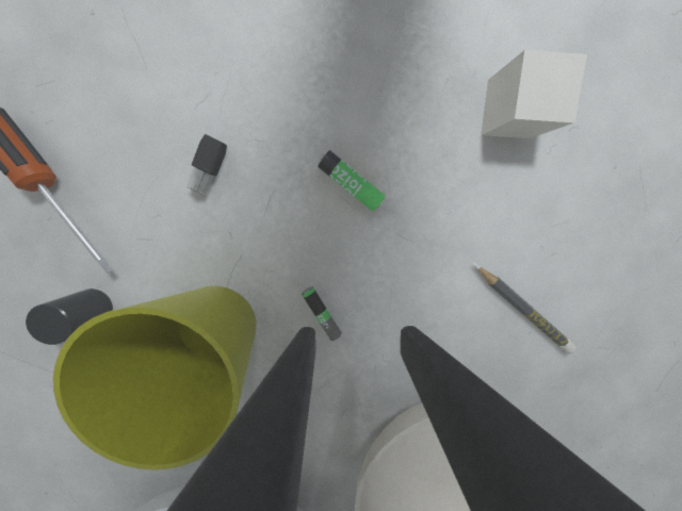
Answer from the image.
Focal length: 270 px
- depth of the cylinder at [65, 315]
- 172 mm
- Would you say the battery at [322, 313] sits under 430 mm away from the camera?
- yes
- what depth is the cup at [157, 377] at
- 179 mm
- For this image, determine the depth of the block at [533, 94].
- 157 mm
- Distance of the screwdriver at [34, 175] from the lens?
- 172 mm
